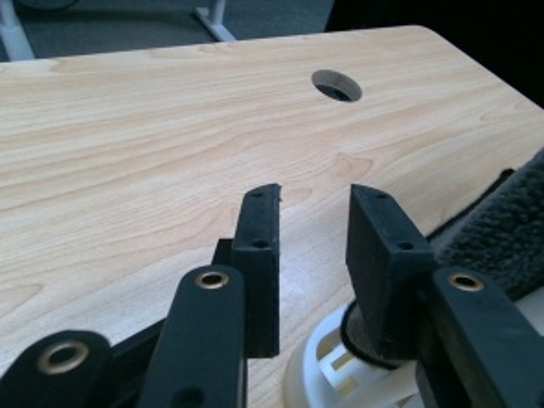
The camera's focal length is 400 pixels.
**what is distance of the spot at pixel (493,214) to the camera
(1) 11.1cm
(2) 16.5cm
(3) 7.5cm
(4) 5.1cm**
3

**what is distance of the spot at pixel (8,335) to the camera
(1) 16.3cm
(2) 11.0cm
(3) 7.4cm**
1

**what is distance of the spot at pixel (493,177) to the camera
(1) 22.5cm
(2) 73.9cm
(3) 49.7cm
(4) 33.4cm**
4

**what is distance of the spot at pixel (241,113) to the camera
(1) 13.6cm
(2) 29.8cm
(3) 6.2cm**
2

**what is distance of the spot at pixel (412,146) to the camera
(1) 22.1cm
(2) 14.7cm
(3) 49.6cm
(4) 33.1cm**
4

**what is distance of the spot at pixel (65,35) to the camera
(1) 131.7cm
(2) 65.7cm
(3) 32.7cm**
1

